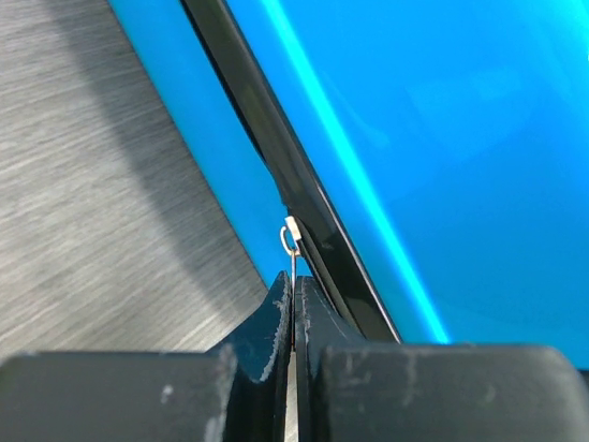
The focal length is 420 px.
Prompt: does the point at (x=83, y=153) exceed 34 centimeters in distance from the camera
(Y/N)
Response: N

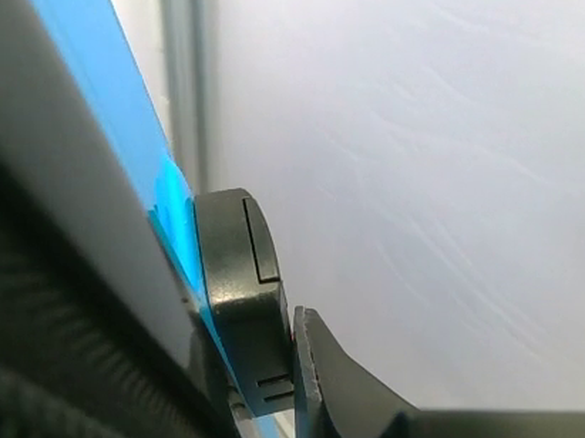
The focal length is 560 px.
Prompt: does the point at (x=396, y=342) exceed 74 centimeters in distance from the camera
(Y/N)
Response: N

